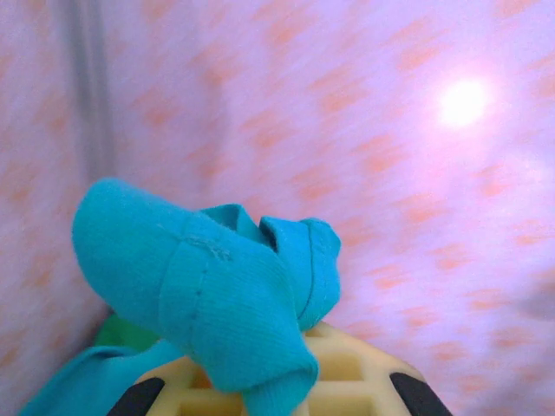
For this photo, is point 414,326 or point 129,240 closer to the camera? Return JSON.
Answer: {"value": "point 129,240"}
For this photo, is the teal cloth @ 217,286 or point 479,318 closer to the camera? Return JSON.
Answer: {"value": "teal cloth @ 217,286"}
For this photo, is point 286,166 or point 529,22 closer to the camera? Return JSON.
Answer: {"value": "point 529,22"}
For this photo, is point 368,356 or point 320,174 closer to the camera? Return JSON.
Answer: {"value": "point 368,356"}
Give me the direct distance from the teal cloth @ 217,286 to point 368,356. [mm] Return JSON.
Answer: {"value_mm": 37}
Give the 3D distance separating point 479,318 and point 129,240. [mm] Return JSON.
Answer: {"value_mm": 594}
